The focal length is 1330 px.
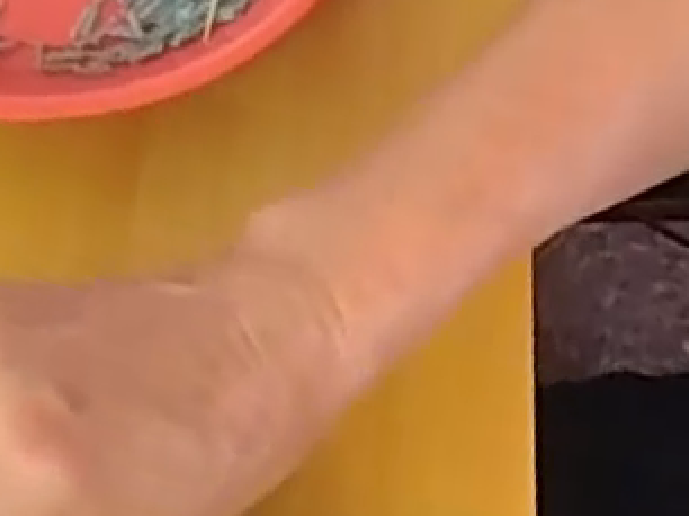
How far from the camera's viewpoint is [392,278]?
1.047ft

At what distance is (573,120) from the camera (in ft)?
1.093

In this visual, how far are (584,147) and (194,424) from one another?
12.2 cm

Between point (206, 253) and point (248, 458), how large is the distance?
7.00 inches

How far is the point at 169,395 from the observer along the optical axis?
0.966ft

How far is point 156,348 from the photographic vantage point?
11.86 inches

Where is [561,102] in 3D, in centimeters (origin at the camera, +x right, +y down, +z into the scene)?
(5.3, -3.8, 32.9)

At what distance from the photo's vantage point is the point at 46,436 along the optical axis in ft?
0.918

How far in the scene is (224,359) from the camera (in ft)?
1.002

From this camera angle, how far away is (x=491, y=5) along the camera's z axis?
1.619 feet

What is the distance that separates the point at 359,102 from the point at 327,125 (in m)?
0.014

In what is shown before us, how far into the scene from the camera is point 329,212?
32.9 cm

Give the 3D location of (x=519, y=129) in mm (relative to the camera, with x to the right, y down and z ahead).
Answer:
(42, -31, 325)

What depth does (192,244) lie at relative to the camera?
0.474m

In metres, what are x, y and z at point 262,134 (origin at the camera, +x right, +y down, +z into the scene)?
(-0.030, -0.045, 0.483)

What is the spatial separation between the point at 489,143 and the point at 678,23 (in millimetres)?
58

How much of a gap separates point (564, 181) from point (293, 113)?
0.167 metres
